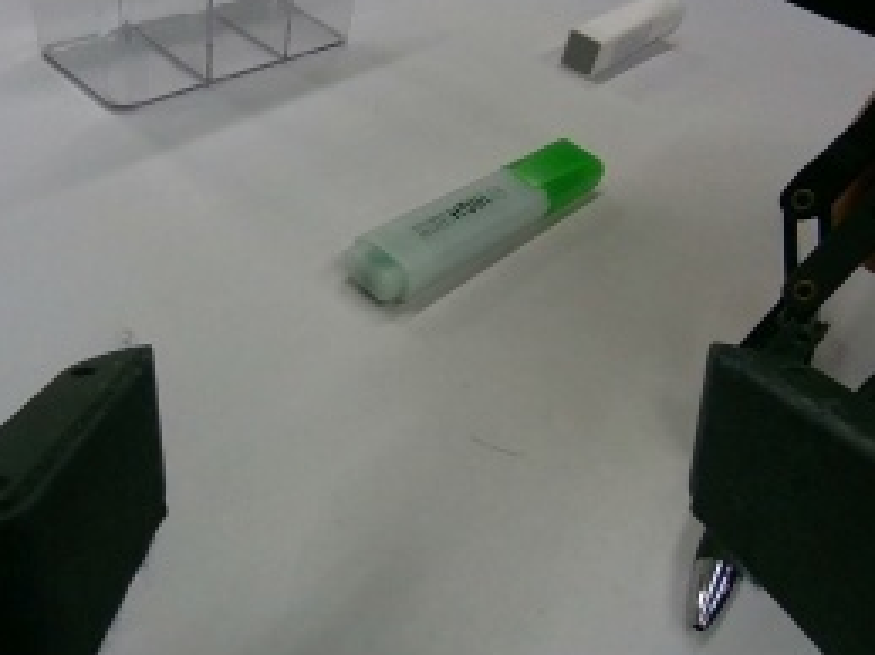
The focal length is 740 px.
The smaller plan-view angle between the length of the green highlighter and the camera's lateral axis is 47°.
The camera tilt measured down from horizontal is 43°.
